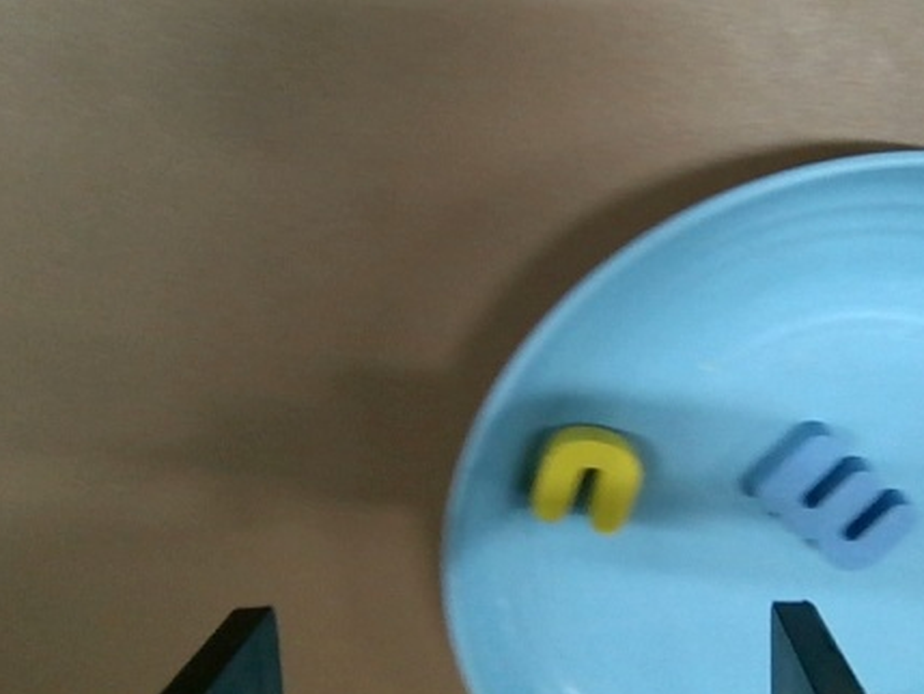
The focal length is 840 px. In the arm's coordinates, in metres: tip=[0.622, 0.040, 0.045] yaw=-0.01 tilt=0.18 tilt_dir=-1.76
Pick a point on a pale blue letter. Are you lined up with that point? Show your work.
Pale blue letter: at (832, 498)
Spot straight below the gripper: (539, 518)
Offset right in the image ≈ 0.070 m
Offset up in the image ≈ 0.004 m
Image right, in the arm's axes = (cos(yaw), sin(yaw)) = (cos(-0.01), sin(-0.01)) = (1.000, -0.010)
Image up, in the arm's axes = (-sin(yaw), cos(yaw)) = (0.010, 1.000)
Move = offset right * image right + offset up * image up = 0.070 * (1.000, -0.010) + 0.004 * (0.010, 1.000) = (0.070, 0.003) m
Target = tip + move = (0.622, 0.040) + (0.070, 0.003) = (0.692, 0.043) m
Distance to move = sqrt(0.070^2 + 0.003^2) = 0.070 m
Lined up (within 0.02 m)? 0.070 >= 0.02, so no
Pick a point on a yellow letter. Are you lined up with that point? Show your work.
Yellow letter: at (586, 445)
Spot straight below the gripper: (539, 518)
Offset right in the image ≈ 0.011 m
Offset up in the image ≈ 0.018 m
Image right, in the arm's axes = (cos(yaw), sin(yaw)) = (cos(-0.01), sin(-0.01)) = (1.000, -0.010)
Image up, in the arm's axes = (-sin(yaw), cos(yaw)) = (0.010, 1.000)
Move = offset right * image right + offset up * image up = 0.011 * (1.000, -0.010) + 0.018 * (0.010, 1.000) = (0.011, 0.018) m
Target = tip + move = (0.622, 0.040) + (0.011, 0.018) = (0.633, 0.058) m
Distance to move = sqrt(0.011^2 + 0.018^2) = 0.021 m
Lined up (within 0.02 m)? 0.021 >= 0.02, so no
